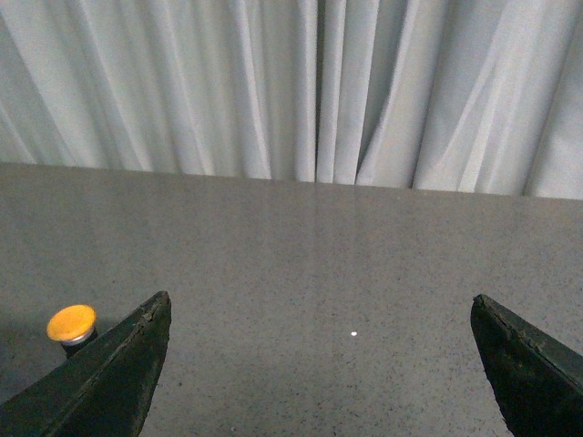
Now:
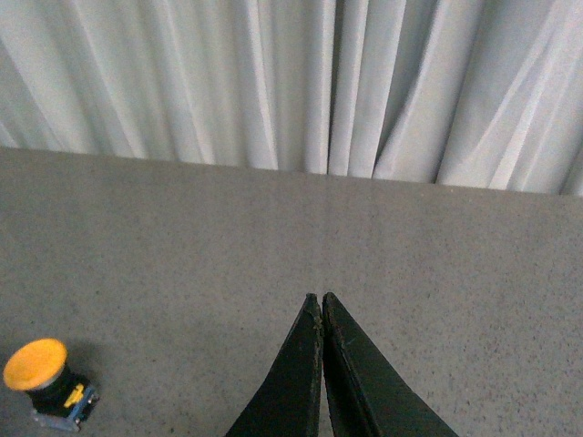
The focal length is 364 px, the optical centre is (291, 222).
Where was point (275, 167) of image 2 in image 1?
[269, 177]
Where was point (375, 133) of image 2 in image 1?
[356, 144]
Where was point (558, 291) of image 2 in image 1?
[511, 273]
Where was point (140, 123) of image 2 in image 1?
[147, 139]
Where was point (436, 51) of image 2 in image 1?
[404, 72]
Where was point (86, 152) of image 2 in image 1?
[98, 167]
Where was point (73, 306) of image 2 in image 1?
[93, 292]
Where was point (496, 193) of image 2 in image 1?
[464, 195]
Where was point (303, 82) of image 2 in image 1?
[292, 101]
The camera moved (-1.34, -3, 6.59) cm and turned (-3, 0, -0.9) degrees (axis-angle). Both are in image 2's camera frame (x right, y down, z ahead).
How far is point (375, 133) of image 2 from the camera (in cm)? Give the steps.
Same point in image 1: (356, 144)
Lens distortion: small
With the camera's turn undone = (356, 144) rotated by (3, 0, 0.9) degrees = (358, 125)
Shift in x = 358 - 375 = -17 px
Pixels from centre = 358 - 291 = 67 px
Depth = (focal length × move right - pixels from centre × move ahead) / shift = (364 × (-1.34) - 67 × 6.59) / (-17) = (-487.76 - 441.53) / (-17) = -929.29 / (-17) = 54.7 cm
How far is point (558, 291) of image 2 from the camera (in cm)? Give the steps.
Same point in image 1: (511, 273)
Lens distortion: small
With the camera's turn undone = (511, 273) rotated by (3, 0, 0.9) degrees = (509, 257)
Shift in x = 509 - 558 = -49 px
Pixels from centre = 509 - 291 = 218 px
Depth = (focal length × move right - pixels from centre × move ahead) / shift = (364 × (-1.34) - 218 × 6.59) / (-49) = (-487.76 - 1436.62) / (-49) = -1924.38 / (-49) = 39.3 cm
